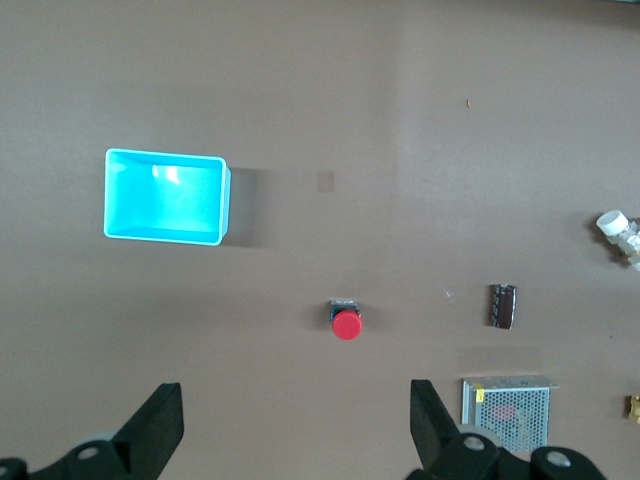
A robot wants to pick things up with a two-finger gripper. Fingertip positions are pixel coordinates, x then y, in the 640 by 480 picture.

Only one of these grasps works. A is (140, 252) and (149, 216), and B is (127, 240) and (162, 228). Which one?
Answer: A

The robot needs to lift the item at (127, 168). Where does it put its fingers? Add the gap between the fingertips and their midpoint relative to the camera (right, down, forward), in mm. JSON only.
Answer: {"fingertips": [[171, 246], [172, 226]], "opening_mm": 27, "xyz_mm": [-200, -10, 514]}

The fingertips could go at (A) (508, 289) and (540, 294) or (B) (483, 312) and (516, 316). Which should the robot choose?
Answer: B

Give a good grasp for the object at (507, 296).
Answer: [[502, 332], [504, 277]]

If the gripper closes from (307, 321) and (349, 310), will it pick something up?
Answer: No

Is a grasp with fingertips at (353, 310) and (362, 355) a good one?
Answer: No

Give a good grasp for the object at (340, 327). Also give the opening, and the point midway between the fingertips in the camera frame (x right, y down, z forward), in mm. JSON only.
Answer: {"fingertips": [[324, 325], [365, 312]], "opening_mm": 59, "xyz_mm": [30, 102, 530]}

